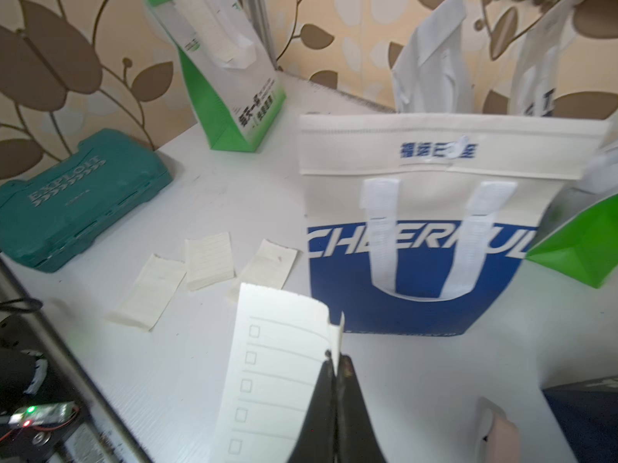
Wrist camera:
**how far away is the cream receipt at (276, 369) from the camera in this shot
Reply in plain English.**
The camera is separated from the cream receipt at (276, 369) by 11.4 cm.

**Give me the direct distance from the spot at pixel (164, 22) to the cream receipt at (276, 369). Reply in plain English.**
Taking depth into account, the spot at pixel (164, 22) and the cream receipt at (276, 369) are 49.9 cm apart.

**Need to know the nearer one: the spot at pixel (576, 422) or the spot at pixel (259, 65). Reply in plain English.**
Looking at the spot at pixel (576, 422) and the spot at pixel (259, 65), the camera sits closer to the spot at pixel (576, 422).

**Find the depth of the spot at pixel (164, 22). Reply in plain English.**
Along the camera's viewing axis, the spot at pixel (164, 22) is 40.8 cm out.

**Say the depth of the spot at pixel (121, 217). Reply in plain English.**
The z-distance from the camera to the spot at pixel (121, 217) is 52.0 cm.

